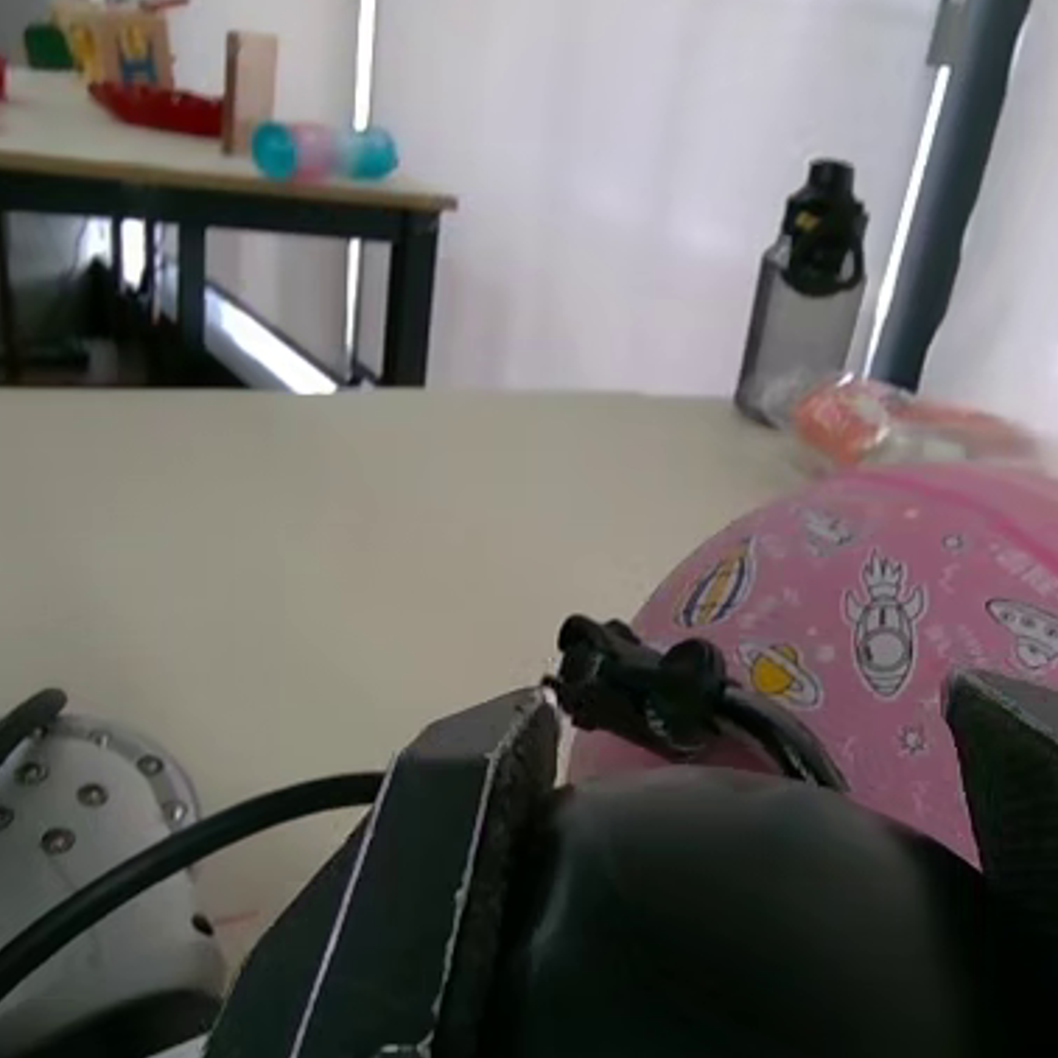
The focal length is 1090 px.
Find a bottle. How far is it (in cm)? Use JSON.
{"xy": [807, 286], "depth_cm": 86.9}
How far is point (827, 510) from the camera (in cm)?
23.5
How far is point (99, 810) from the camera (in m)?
0.227
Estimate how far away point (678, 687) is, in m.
0.173
